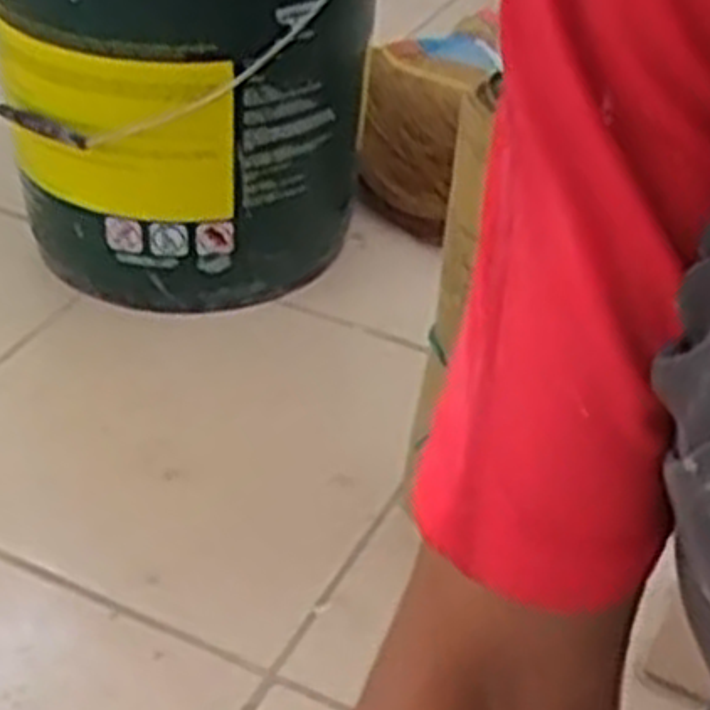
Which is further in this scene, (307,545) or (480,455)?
(307,545)

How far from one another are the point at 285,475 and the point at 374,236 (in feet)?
0.929

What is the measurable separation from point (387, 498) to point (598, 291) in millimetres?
530

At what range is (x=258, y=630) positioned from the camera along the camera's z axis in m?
0.730

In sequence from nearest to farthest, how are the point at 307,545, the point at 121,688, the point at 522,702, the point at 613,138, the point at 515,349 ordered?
the point at 613,138 → the point at 515,349 → the point at 522,702 → the point at 121,688 → the point at 307,545

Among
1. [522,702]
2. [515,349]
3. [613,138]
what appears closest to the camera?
[613,138]

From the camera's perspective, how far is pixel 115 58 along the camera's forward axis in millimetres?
826

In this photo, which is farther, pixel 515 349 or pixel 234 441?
pixel 234 441

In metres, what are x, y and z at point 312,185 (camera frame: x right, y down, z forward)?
(-0.032, -0.126, 0.946)

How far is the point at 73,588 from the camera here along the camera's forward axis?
74.6 cm

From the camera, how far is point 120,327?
3.137 feet

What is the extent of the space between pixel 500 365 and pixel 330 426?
54.5 centimetres

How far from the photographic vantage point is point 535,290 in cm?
30.6

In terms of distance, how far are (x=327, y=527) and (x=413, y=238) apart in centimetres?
31.9

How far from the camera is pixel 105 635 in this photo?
0.725 metres

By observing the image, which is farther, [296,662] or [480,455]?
[296,662]

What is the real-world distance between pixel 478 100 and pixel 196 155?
288 millimetres

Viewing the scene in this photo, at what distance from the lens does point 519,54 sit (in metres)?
0.293

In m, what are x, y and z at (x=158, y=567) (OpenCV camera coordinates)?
(-0.115, 0.124, 0.765)

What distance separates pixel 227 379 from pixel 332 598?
211mm

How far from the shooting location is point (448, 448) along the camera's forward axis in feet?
1.094

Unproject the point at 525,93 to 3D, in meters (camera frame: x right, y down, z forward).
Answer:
(0.040, -0.061, 0.295)

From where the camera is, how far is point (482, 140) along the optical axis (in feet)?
2.127
